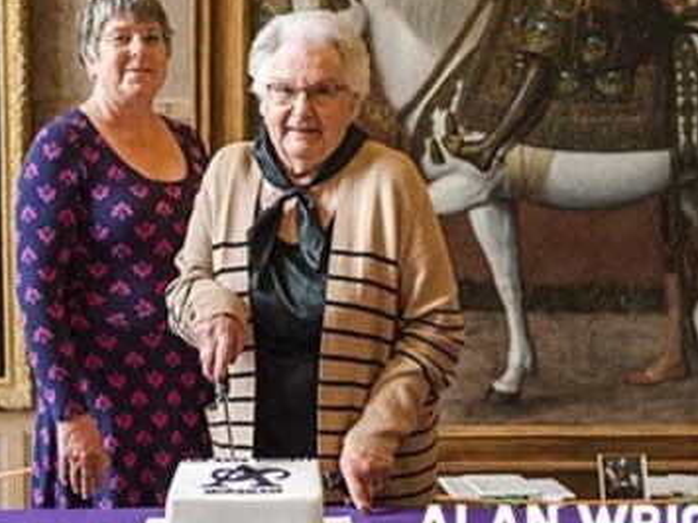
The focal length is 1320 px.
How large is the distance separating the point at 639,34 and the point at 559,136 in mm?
411

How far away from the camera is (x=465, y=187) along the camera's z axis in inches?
169

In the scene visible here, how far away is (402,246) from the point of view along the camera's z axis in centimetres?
236

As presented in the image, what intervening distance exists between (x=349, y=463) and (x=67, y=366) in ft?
2.68

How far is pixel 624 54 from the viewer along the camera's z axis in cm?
426

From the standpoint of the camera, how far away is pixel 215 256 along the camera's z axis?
7.83 ft

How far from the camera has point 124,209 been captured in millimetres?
2794

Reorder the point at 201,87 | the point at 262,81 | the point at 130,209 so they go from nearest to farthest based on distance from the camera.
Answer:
the point at 262,81, the point at 130,209, the point at 201,87

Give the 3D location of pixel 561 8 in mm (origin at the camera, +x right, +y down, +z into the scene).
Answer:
(678, -809, 4244)

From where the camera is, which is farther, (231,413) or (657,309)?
(657,309)

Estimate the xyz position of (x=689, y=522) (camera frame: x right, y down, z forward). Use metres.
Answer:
(0.54, 0.42, 2.16)

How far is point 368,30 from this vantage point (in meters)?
4.24

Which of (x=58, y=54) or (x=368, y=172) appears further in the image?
(x=58, y=54)

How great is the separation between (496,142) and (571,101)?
27cm

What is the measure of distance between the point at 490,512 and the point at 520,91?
2275 mm

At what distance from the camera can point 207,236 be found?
7.90 ft

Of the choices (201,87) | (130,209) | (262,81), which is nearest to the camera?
(262,81)

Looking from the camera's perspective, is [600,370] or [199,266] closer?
[199,266]

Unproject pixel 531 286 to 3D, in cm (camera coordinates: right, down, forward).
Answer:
(59, 8, 433)

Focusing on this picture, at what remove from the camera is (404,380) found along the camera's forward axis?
91.1 inches

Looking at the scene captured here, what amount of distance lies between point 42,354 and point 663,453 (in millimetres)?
2367

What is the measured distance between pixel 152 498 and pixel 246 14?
1.82 m

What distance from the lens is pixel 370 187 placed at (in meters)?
2.37
